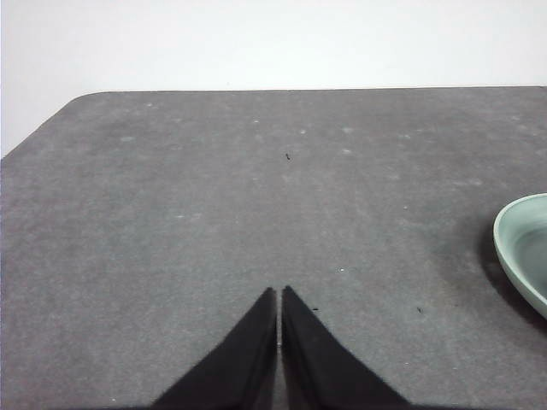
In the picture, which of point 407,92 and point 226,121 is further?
point 407,92

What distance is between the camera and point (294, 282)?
0.295 meters

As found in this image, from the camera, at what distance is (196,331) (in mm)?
256

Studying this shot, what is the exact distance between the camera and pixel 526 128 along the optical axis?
1.844 ft

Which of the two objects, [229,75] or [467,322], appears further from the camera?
[229,75]

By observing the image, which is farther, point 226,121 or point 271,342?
point 226,121

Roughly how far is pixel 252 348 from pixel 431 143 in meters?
0.488

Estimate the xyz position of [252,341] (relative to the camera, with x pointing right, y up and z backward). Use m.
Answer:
(-0.006, -0.031, -0.088)

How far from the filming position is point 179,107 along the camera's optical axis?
0.624m

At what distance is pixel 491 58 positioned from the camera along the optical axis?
2.310ft

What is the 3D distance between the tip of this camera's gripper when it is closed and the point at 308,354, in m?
0.042

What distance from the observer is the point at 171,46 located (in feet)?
2.140

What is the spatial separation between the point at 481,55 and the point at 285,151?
458mm

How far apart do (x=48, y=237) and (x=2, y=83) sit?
1.558 feet

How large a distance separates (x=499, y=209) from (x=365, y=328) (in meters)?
0.214

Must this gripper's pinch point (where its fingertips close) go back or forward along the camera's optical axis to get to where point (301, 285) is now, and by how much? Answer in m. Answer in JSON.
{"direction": "forward", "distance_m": 0.169}

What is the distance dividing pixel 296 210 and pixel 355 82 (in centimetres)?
42.1

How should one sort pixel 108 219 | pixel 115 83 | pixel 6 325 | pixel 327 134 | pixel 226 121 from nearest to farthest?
pixel 6 325 → pixel 108 219 → pixel 327 134 → pixel 226 121 → pixel 115 83

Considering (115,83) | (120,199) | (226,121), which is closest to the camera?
(120,199)

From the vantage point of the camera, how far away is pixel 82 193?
401 mm

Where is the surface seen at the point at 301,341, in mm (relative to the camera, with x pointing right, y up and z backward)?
(5, -30, -87)

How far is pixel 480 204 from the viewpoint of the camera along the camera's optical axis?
0.389 meters

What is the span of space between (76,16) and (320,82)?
0.413m

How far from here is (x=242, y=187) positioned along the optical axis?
41.5 cm

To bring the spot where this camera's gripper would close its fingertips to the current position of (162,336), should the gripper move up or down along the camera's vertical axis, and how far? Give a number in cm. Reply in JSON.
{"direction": "down", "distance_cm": 5.5}

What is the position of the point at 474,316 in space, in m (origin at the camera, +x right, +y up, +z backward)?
(0.134, -0.076, -0.268)

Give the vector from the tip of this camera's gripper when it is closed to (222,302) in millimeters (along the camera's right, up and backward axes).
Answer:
(-42, -40, -154)
